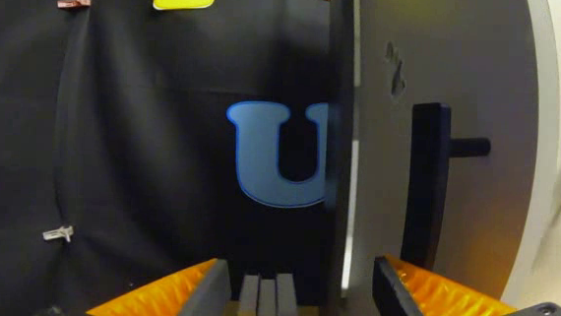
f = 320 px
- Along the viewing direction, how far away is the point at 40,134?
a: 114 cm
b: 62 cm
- b: 62 cm
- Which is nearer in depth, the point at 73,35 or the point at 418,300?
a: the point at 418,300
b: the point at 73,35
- a: the point at 418,300
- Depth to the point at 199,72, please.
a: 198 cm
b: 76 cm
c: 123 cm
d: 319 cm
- b: 76 cm
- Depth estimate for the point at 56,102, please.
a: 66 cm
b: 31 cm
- a: 66 cm
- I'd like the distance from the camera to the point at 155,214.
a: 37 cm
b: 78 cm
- b: 78 cm
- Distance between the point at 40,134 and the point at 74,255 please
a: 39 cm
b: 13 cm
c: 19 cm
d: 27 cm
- a: 39 cm
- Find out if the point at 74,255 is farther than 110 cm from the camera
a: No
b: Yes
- a: No
